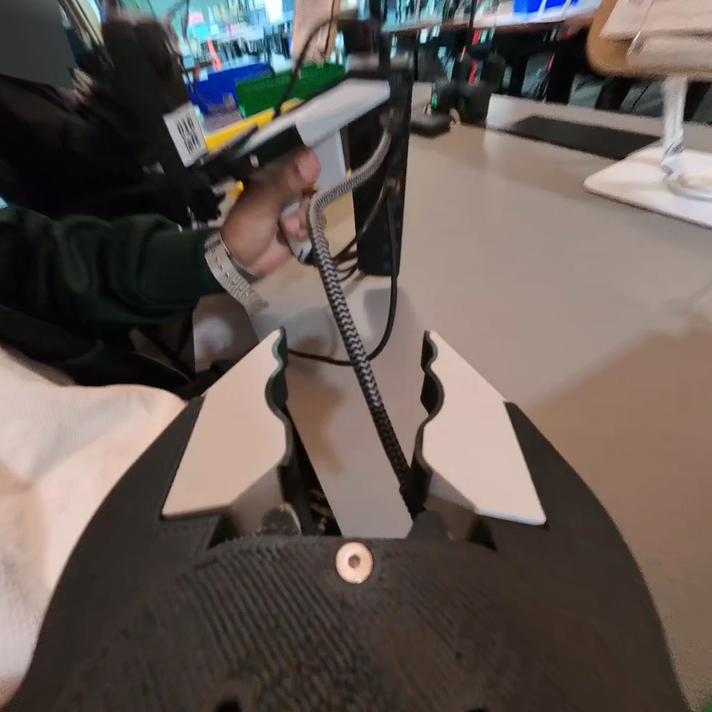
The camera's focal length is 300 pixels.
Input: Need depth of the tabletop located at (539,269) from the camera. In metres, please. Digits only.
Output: 0.33
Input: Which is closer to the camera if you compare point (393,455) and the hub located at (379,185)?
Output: point (393,455)
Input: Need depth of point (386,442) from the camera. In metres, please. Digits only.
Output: 0.13
